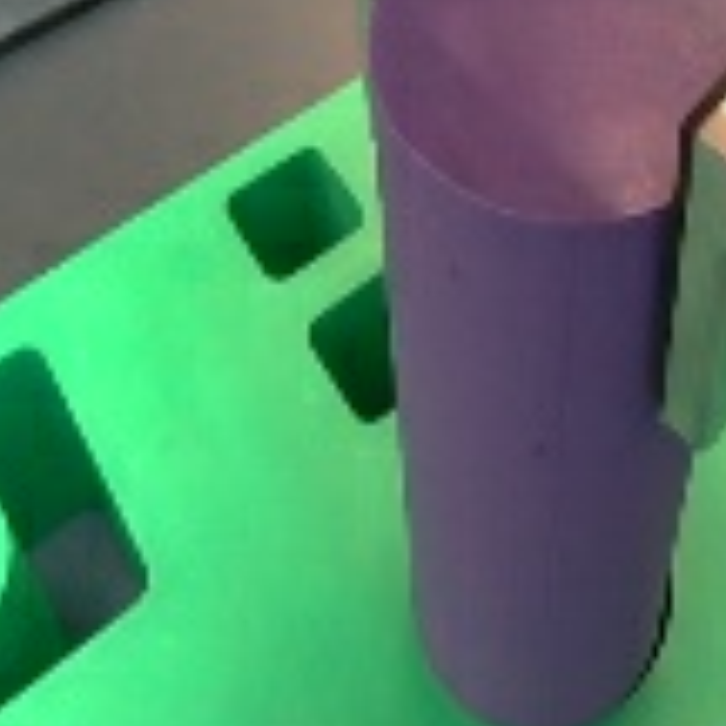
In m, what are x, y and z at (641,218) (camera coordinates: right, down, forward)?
(0.031, -0.012, 0.113)

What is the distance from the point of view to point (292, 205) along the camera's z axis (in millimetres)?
281

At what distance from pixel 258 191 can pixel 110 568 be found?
0.267ft

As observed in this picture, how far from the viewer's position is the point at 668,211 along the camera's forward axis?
11.4 cm

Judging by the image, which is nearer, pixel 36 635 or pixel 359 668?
pixel 359 668

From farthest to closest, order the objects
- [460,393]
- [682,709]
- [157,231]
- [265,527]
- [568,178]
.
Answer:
[157,231], [265,527], [682,709], [460,393], [568,178]

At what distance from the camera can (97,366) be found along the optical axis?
246mm

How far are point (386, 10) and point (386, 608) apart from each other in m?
0.10

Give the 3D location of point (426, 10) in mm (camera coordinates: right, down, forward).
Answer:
(8, -33, 132)

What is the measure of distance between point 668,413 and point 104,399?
147mm

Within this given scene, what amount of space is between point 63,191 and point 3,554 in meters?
0.14

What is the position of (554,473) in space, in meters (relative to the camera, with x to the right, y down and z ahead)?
(0.026, 0.011, 0.139)

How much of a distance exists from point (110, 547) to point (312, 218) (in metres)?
0.08

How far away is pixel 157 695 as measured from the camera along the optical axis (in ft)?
0.67

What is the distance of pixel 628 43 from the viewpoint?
12.6 cm

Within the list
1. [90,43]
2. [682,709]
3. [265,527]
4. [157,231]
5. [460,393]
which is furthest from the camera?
[90,43]

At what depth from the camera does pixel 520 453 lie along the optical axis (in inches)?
5.42

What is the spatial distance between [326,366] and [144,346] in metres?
0.04

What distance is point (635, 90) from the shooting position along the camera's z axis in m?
0.12

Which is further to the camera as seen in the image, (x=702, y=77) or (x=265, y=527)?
(x=265, y=527)

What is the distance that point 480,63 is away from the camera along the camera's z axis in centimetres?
12.6

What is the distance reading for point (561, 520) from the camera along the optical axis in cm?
14.5

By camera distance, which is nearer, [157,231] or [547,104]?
[547,104]
